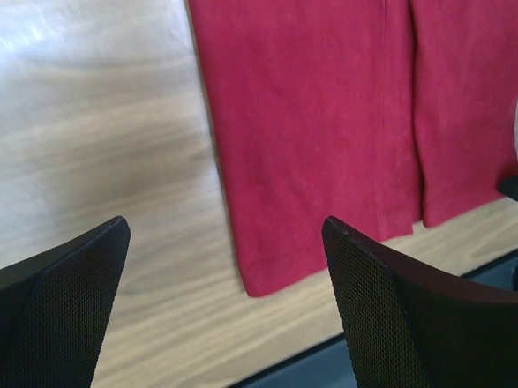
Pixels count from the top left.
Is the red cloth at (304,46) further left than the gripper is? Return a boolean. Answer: False
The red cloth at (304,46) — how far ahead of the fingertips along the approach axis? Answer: 4.3 in.
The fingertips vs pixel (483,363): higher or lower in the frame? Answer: Higher.
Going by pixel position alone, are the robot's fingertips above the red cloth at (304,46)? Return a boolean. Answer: False.
